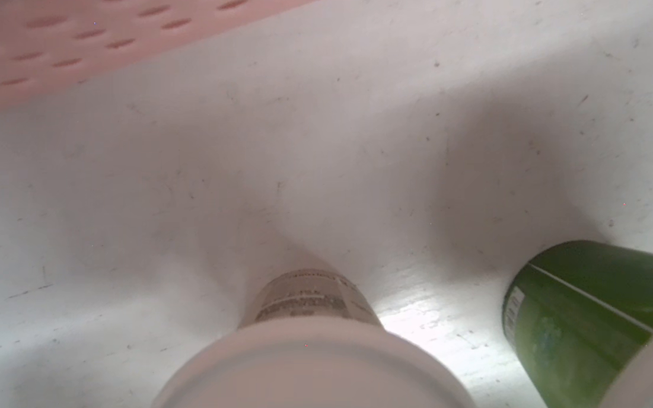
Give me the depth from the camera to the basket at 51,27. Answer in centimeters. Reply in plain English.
The estimated depth of the basket at 51,27 from the camera is 7.5 cm.
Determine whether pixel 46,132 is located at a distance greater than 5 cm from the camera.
yes
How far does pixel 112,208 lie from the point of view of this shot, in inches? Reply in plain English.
Seen from the camera, pixel 112,208 lies at a depth of 5.1 in.
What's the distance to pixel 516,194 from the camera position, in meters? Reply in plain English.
The depth of pixel 516,194 is 0.136 m.
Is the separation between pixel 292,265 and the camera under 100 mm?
no
